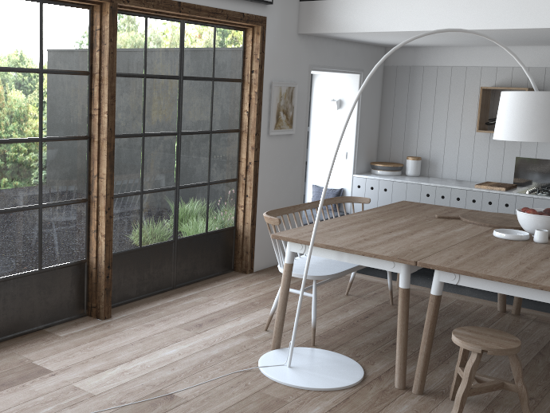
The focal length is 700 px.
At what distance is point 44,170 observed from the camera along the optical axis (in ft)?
14.5

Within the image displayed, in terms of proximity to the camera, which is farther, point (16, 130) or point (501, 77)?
point (501, 77)

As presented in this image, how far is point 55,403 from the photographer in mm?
3546

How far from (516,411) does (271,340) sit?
1518 millimetres

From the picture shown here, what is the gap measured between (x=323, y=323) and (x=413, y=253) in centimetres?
124

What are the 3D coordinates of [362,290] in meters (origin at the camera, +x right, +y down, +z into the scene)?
(0.72, 0.70, 6.04)

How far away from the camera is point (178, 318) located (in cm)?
500

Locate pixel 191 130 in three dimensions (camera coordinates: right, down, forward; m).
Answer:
(-0.67, -0.61, 5.62)

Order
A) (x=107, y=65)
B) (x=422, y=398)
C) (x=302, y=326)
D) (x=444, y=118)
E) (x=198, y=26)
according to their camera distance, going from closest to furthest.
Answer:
1. (x=422, y=398)
2. (x=107, y=65)
3. (x=302, y=326)
4. (x=198, y=26)
5. (x=444, y=118)

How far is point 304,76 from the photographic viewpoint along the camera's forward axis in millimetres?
6696

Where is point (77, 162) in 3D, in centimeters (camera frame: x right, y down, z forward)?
(-133, -30, 464)

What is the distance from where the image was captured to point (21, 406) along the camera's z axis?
349 centimetres

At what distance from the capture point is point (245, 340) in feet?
15.3

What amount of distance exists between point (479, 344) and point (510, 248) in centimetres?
102

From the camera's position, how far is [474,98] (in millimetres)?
7615

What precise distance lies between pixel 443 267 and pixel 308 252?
75cm

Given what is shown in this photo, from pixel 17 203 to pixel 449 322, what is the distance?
3.19 meters

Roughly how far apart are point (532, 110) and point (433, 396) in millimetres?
1721

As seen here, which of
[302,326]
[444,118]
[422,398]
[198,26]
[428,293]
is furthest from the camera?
[444,118]

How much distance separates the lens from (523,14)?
17.9 ft

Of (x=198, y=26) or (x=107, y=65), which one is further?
(x=198, y=26)

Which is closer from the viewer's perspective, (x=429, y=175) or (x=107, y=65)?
(x=107, y=65)

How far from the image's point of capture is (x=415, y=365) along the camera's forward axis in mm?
4461
